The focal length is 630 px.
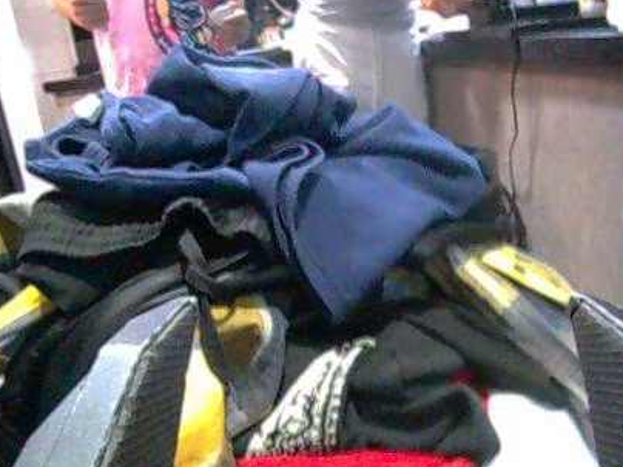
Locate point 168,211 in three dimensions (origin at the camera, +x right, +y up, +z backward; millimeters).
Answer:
(-70, 10, -306)

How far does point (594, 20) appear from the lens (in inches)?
41.91

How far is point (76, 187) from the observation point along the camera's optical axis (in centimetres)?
33.1

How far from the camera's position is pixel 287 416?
279mm

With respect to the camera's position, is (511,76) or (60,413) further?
(511,76)

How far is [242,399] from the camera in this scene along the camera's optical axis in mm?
290

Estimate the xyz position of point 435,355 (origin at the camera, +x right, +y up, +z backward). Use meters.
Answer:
(0.060, -0.059, -0.304)

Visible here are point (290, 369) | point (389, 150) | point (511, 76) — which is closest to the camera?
point (290, 369)

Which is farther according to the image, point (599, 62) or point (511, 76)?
point (511, 76)

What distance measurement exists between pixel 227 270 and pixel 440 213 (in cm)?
12.4

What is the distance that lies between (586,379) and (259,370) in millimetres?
201

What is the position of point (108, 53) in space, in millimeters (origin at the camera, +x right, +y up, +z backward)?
(-459, 408, -1412)

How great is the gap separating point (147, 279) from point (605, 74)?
30.49 inches

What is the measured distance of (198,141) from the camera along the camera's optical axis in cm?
35.5

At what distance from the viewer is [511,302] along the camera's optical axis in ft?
1.114

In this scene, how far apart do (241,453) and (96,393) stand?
0.718 feet

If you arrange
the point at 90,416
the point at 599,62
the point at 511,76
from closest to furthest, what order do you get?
the point at 90,416 → the point at 599,62 → the point at 511,76

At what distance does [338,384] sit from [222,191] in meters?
0.111

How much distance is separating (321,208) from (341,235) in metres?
0.017

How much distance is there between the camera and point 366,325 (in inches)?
12.59

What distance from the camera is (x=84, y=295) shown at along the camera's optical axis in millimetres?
324

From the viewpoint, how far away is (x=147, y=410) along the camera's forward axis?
0.083 m

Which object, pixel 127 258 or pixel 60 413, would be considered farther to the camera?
pixel 127 258
